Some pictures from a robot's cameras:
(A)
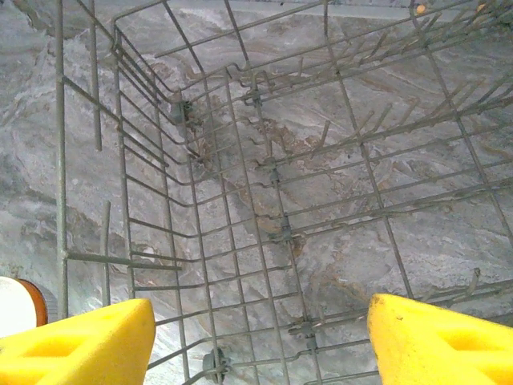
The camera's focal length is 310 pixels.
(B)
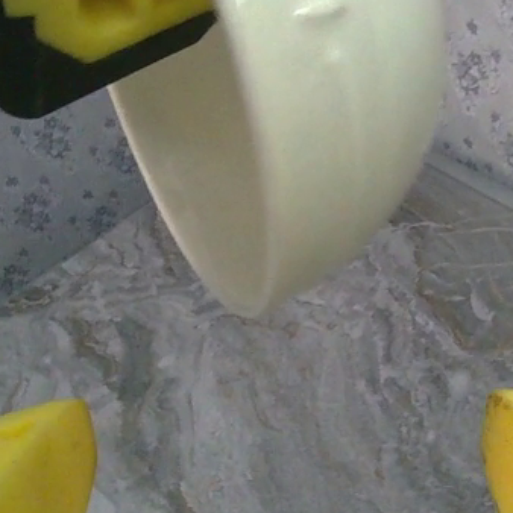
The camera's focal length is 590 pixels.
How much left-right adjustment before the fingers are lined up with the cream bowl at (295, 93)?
Right 0.1 centimetres
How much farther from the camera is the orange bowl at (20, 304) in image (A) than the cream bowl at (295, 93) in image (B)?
28.2 centimetres
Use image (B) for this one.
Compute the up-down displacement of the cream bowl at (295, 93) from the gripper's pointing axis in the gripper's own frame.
Up 5.0 centimetres
